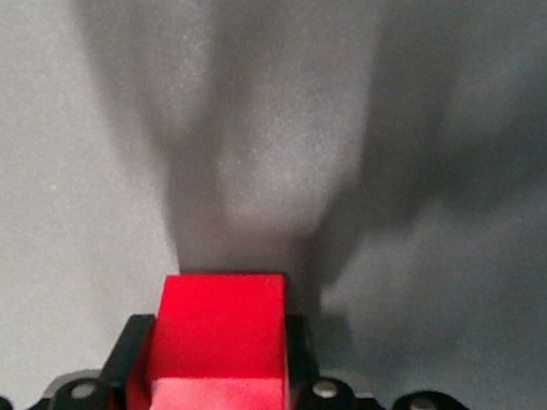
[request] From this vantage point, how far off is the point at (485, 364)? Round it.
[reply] 19 centimetres
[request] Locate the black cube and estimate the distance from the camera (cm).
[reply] I don't see any black cube in this image.
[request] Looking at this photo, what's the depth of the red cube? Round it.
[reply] 14 centimetres
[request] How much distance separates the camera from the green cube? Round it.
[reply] I can't answer that: there isn't a green cube in the photo.
